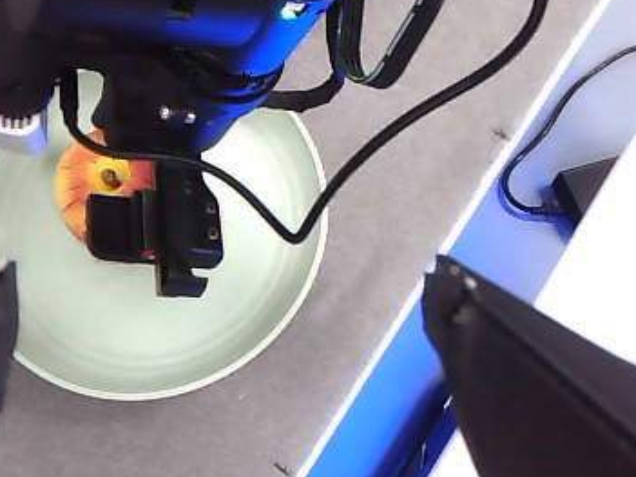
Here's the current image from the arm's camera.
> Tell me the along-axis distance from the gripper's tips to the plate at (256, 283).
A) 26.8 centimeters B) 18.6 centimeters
A
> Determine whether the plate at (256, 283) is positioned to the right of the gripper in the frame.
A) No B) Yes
B
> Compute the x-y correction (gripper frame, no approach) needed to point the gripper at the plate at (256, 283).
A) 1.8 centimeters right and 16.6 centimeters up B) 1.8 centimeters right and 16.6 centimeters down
B
